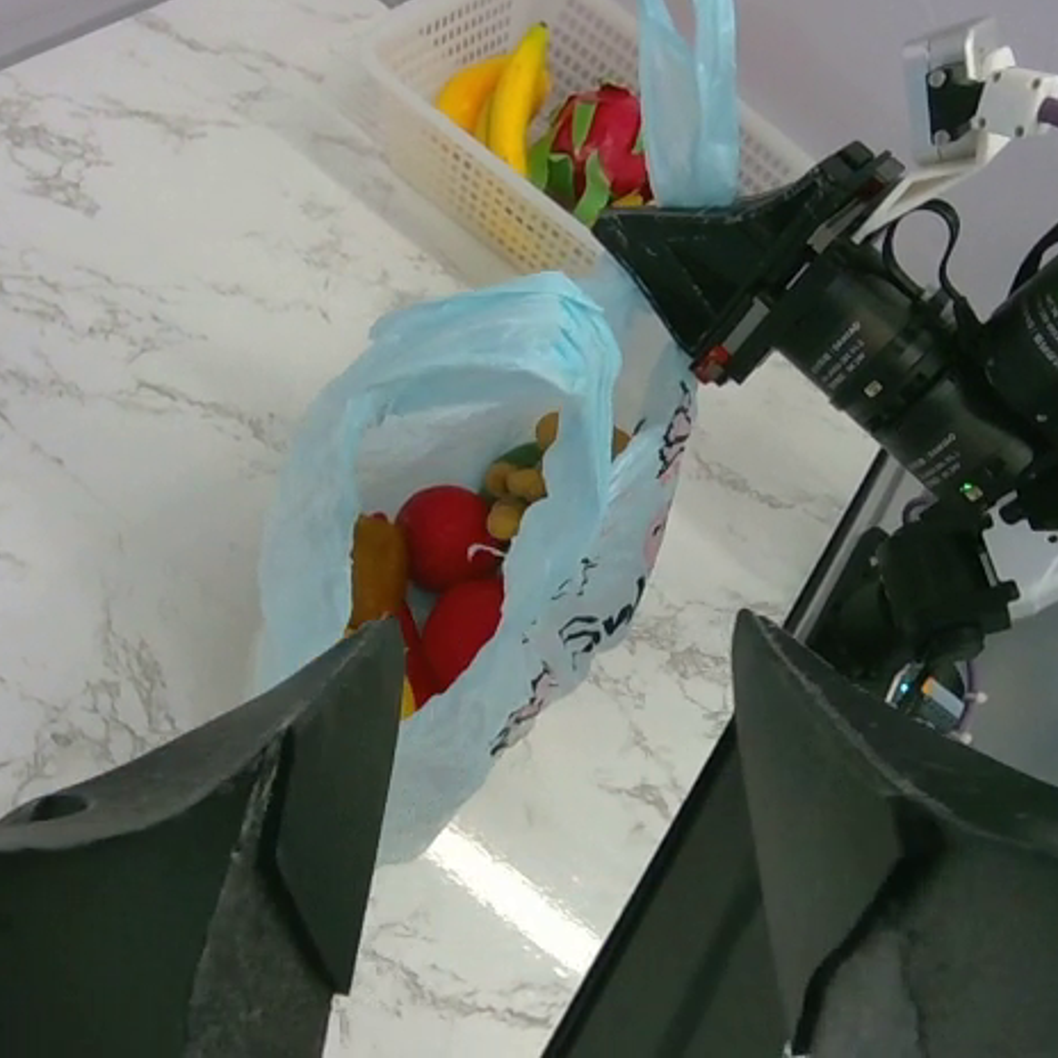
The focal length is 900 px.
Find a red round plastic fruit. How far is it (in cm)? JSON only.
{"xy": [445, 521], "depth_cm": 52.8}
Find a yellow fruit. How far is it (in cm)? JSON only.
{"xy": [521, 83], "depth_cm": 67.4}
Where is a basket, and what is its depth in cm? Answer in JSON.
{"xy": [464, 21], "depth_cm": 72.6}
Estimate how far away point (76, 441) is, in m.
0.544
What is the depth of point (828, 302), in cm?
34.9
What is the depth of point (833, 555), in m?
0.713
